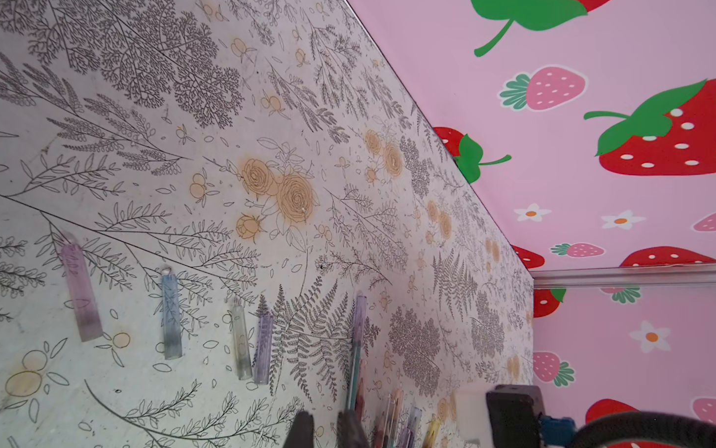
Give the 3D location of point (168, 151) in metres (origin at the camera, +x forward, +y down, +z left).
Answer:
(0.208, -0.044, 0.125)

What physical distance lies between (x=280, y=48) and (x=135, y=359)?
0.257 metres

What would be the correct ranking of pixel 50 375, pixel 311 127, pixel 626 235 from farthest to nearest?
pixel 626 235, pixel 311 127, pixel 50 375

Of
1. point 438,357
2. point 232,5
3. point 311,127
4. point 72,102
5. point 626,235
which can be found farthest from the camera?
point 626,235

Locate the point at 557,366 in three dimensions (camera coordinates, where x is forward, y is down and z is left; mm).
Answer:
(775, 301, -443)

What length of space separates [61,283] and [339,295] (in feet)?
0.681

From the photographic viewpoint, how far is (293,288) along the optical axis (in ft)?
0.892

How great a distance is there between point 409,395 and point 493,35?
0.413m

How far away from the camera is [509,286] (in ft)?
2.261

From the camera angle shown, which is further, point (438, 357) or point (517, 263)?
point (517, 263)

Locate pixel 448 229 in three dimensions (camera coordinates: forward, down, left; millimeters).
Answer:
(513, 9, -133)

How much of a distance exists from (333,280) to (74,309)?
0.639ft

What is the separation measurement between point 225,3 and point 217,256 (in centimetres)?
18.8

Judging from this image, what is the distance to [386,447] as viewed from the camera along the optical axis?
1.093 ft

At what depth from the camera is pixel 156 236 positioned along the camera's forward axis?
0.195 m

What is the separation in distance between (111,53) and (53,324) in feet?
0.487

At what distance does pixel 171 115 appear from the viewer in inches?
8.38

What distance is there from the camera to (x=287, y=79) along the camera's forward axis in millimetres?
299

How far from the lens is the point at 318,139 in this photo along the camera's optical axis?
0.320 metres

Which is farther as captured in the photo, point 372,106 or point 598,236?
point 598,236

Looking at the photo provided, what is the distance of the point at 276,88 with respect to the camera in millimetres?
288

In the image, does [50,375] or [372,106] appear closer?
[50,375]

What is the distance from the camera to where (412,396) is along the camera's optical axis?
1.251ft
